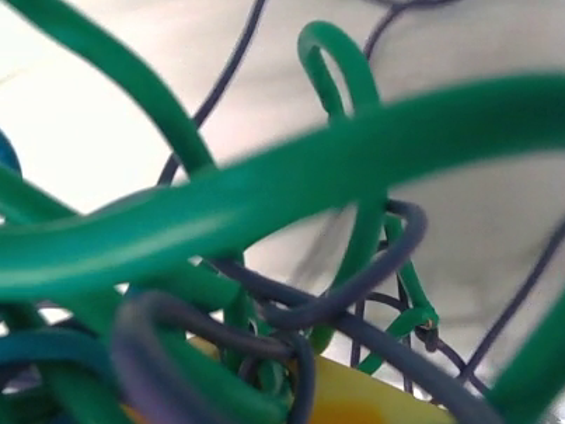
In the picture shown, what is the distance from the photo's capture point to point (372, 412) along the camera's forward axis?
7.1cm

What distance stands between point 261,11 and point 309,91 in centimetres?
2.2

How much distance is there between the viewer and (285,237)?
0.434ft

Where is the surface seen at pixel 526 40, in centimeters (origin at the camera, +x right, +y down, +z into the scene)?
(4.7, -3.3, 10.8)

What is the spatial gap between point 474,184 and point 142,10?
8.9cm

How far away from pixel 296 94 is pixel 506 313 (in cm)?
6.4

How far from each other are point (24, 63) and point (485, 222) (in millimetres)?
128

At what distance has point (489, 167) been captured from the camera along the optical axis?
4.51 inches

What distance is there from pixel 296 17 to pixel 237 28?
15 millimetres

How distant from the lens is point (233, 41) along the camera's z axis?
0.127 metres

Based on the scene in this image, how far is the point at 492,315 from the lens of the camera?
0.120 meters

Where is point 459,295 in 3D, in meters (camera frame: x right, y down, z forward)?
(0.037, 0.017, 0.121)

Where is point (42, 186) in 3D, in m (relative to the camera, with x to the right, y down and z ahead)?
(-0.070, -0.007, 0.155)

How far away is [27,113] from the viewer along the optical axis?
0.499 ft

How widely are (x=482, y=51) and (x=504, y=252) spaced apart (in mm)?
41

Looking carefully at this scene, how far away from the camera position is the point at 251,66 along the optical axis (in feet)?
0.417

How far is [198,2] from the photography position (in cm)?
12.8

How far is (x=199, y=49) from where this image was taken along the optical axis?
131mm
